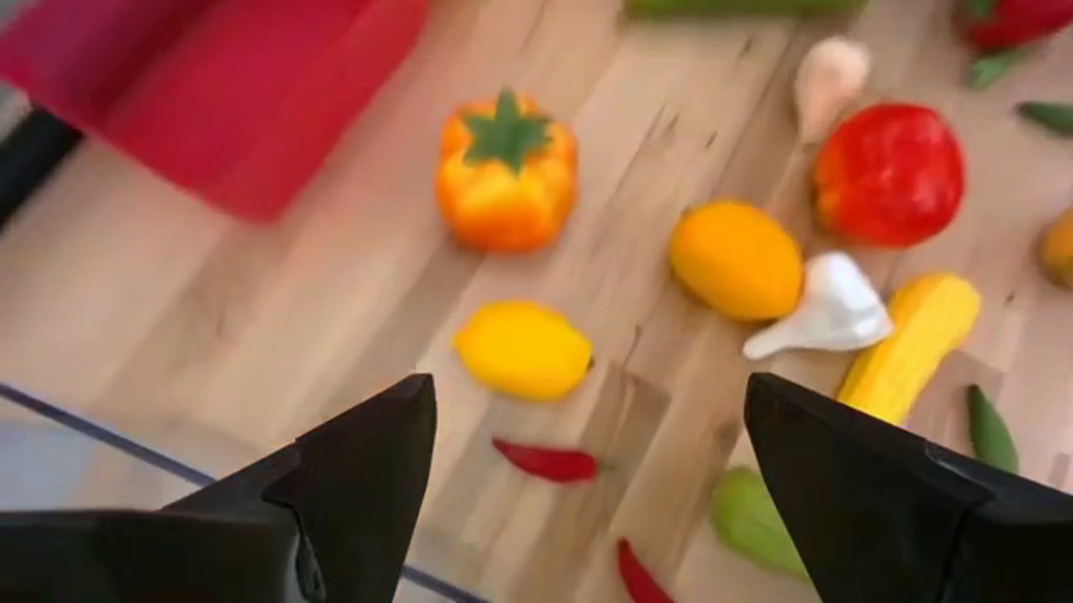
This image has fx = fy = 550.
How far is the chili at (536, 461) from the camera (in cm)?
28.7
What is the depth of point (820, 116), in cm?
34.4
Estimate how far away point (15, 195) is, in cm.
28.6
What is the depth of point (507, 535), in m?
0.281
